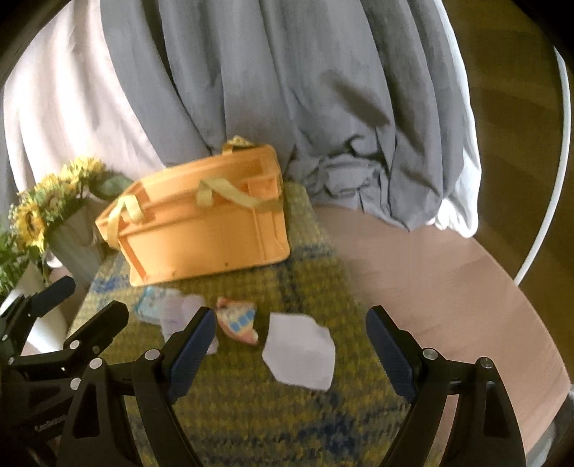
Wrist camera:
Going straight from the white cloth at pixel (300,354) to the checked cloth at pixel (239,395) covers 78 millimetres.
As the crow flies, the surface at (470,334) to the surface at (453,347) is 37 millimetres.
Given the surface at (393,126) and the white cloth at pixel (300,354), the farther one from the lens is the surface at (393,126).
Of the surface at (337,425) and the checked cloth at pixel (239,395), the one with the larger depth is the checked cloth at pixel (239,395).
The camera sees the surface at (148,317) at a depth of 247 millimetres.
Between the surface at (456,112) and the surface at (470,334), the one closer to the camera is the surface at (470,334).
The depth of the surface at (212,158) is 389 millimetres.
